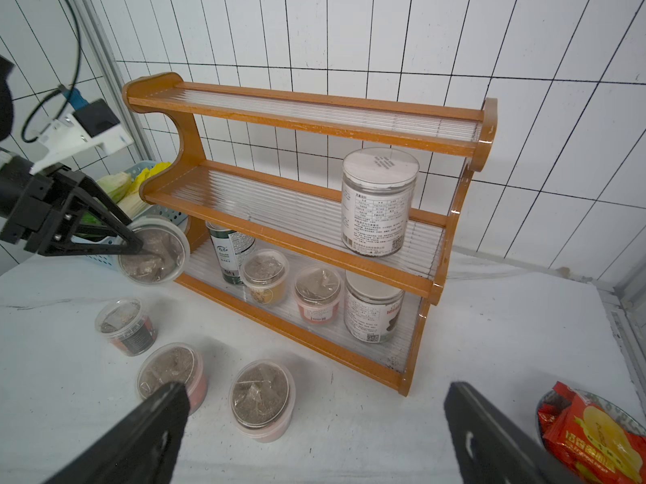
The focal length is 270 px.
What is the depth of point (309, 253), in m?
0.351
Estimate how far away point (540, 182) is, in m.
0.469
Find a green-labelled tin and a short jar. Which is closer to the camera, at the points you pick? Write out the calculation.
Green-labelled tin: pixel (234, 245), depth ≈ 44.3 cm
Short jar: pixel (374, 299), depth ≈ 34.8 cm
Compare the depths: 34.8 < 44.3
Closer: short jar
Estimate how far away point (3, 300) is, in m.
0.521
